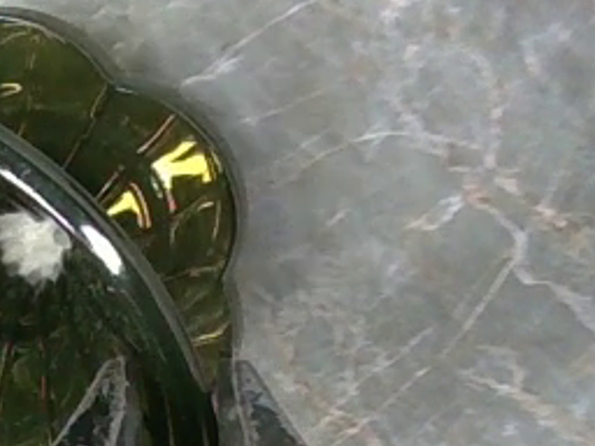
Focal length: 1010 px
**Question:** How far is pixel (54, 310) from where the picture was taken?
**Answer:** 7.7 inches

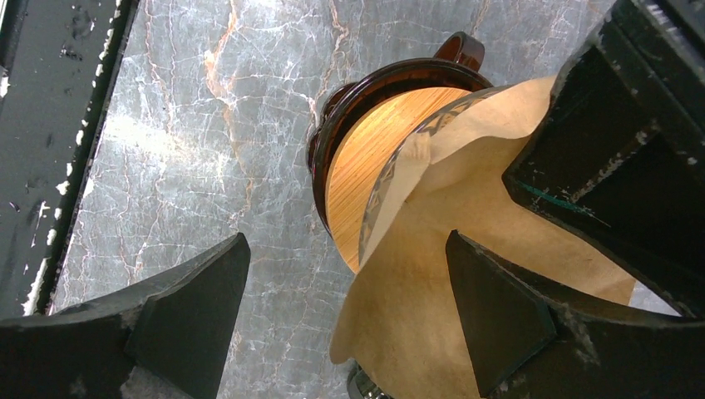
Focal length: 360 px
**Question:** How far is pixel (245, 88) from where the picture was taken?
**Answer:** 8.8 inches

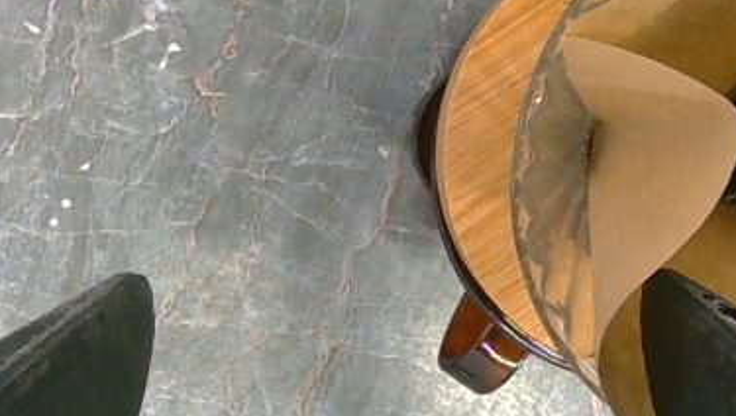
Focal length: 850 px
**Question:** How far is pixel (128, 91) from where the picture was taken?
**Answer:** 10.7 inches

